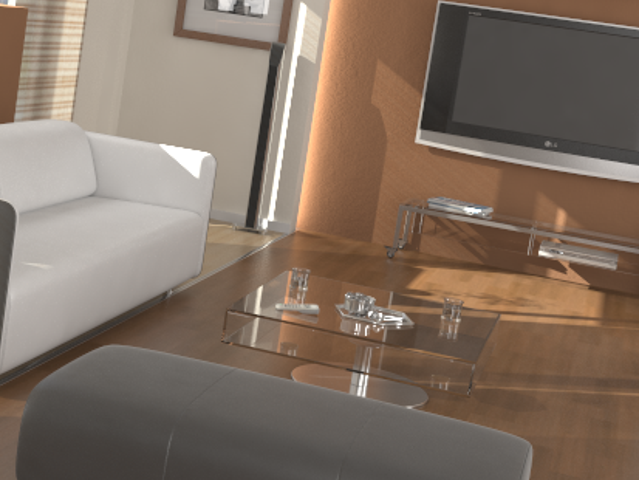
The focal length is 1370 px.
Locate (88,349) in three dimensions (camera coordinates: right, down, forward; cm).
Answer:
(-88, 42, 525)

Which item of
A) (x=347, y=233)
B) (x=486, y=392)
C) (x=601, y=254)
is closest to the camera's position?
(x=486, y=392)

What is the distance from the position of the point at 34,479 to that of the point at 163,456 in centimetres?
38

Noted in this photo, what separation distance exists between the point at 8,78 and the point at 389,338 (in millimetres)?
2866

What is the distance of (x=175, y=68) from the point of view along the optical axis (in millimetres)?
8634

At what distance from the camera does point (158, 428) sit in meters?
3.52

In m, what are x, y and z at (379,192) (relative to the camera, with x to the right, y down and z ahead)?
(0.37, -0.30, 8.71)

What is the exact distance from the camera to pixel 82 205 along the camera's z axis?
6.22 metres

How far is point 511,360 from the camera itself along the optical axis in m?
6.23

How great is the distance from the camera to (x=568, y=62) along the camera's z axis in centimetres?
826

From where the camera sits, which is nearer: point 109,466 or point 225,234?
point 109,466

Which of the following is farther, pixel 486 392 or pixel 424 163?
pixel 424 163

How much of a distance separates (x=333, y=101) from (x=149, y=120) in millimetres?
1180

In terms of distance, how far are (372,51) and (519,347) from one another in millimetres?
2735

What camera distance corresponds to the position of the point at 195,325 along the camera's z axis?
589 cm

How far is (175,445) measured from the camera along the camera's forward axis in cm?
350

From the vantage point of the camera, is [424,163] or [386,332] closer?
[386,332]

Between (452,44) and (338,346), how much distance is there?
363 cm

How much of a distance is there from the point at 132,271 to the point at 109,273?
0.90ft

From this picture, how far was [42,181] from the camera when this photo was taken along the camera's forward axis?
19.5ft

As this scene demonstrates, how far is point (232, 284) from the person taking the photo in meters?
6.85

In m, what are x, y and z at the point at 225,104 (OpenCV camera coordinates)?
(-0.59, -0.85, 8.59)

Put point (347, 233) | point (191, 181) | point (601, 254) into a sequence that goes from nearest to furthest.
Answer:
point (191, 181), point (601, 254), point (347, 233)
